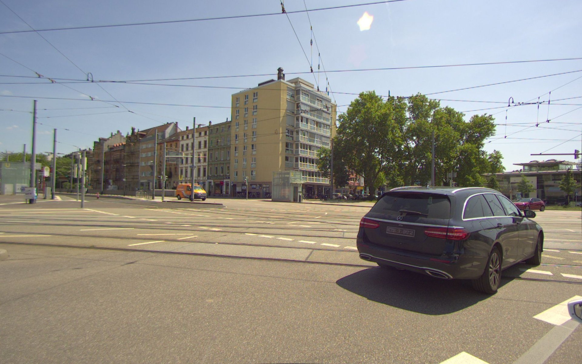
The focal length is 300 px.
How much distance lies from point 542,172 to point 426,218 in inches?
3545

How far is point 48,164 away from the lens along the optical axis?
38625mm

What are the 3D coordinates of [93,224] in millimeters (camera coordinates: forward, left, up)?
(10040, 6709, -1308)

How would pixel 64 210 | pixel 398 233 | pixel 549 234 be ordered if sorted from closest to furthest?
pixel 398 233 → pixel 549 234 → pixel 64 210

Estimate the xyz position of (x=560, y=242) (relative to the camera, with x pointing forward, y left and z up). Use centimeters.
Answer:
(875, -785, -164)

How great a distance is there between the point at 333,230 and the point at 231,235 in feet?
11.3

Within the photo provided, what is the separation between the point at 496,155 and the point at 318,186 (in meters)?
35.5

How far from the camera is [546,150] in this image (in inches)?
1258

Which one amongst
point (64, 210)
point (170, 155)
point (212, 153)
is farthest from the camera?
point (212, 153)

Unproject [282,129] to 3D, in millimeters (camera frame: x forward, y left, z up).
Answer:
(60100, 2050, 10556)

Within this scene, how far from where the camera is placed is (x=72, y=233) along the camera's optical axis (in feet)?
26.7

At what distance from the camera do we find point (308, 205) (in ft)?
88.2

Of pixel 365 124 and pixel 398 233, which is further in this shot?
pixel 365 124

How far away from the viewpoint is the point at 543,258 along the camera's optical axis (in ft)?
21.2

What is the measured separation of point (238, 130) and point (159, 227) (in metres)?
59.0

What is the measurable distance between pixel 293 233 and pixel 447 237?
20.0 ft

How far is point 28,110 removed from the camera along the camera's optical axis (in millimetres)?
22957

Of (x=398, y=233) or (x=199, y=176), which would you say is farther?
(x=199, y=176)

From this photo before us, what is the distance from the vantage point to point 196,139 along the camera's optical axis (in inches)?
3074

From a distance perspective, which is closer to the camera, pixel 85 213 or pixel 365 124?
pixel 85 213

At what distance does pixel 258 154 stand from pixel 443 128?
35203 mm

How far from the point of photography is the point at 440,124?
2154 inches

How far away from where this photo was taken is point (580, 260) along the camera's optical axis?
245 inches
